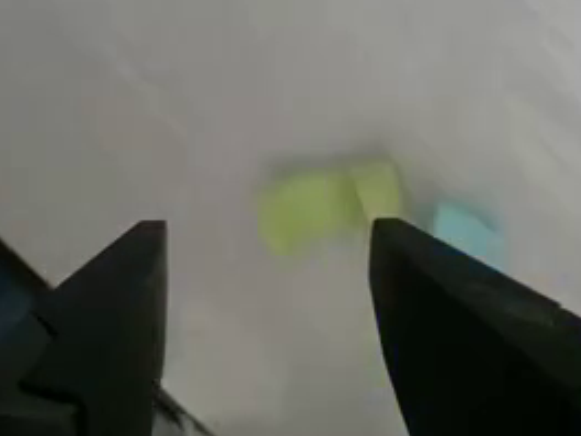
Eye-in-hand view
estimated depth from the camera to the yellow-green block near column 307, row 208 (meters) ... 0.329
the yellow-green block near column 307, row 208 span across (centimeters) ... 3.2
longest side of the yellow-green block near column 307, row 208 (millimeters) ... 47
